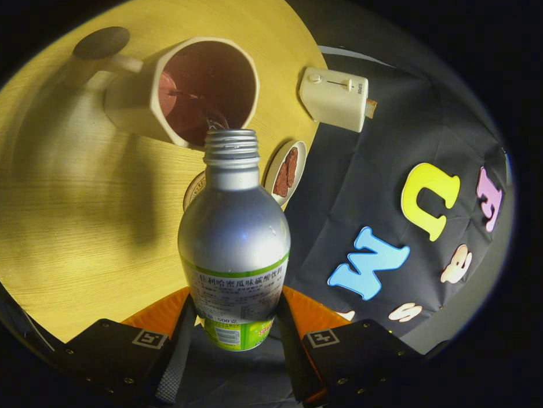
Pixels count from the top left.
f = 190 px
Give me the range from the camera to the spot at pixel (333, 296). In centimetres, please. Its depth is about 74.2 centimetres.
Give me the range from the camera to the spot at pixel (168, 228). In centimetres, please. Its depth is about 26.2 centimetres.
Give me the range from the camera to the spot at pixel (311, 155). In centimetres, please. Its depth is about 71.9 centimetres.
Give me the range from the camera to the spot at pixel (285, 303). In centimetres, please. Its depth is about 11.4 centimetres.
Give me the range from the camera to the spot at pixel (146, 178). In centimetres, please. Its depth is about 19.9 centimetres.
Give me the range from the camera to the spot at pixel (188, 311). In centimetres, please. Its depth is about 9.5 centimetres.
